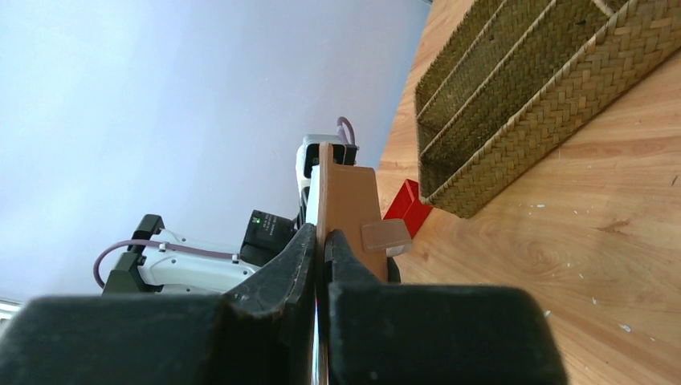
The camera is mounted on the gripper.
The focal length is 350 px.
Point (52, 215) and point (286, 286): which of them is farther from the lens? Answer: Point (52, 215)
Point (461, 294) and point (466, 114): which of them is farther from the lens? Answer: Point (466, 114)
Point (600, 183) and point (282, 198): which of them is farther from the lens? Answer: Point (282, 198)
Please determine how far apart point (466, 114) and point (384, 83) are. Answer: 19.8 inches
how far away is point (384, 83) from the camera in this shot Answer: 34.4 inches
